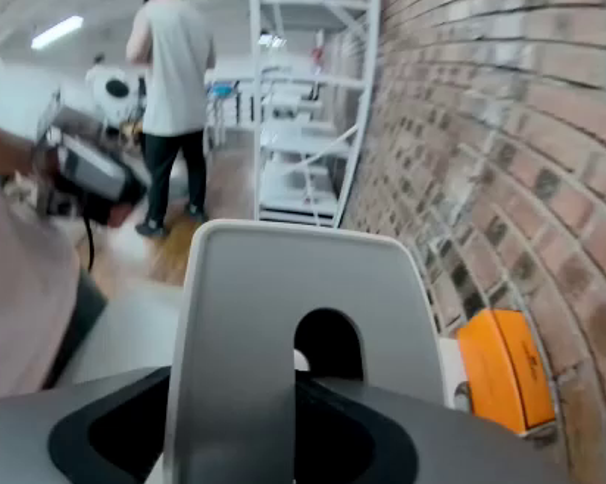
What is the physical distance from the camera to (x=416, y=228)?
659 mm

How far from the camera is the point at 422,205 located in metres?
0.65

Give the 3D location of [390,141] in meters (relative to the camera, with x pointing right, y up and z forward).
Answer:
(0.376, 0.412, 0.925)

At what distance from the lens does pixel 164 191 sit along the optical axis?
4.531 feet

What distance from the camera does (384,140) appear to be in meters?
1.00

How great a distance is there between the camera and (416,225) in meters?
0.66

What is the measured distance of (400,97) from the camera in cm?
82.2

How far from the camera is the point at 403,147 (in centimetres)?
80.1

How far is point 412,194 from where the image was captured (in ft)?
2.33

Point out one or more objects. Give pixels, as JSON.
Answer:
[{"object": "box lid", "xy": [296, 274]}]
